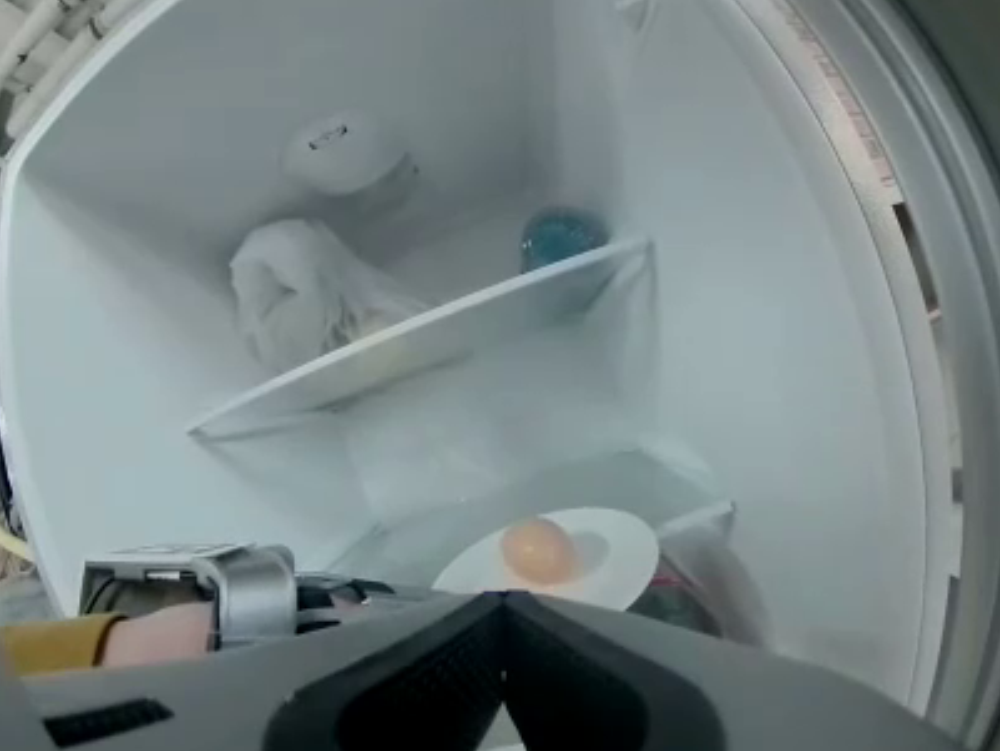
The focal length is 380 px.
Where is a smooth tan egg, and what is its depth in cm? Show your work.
Pixel: (539, 550)
Opposite edges: (512, 526), (567, 581)
Apparent span = sqrt((567 - 512)^2 + (581 - 526)^2) = 78 px
Real span: about 4.8 cm
Distance = focal length * real span / apparent span = 380 * 4.8 / 78 = 23.4 cm
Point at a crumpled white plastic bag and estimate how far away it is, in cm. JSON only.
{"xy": [305, 288], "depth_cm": 35.6}
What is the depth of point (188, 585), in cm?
11.3
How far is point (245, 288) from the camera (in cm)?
33.0
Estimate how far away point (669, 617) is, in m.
0.279
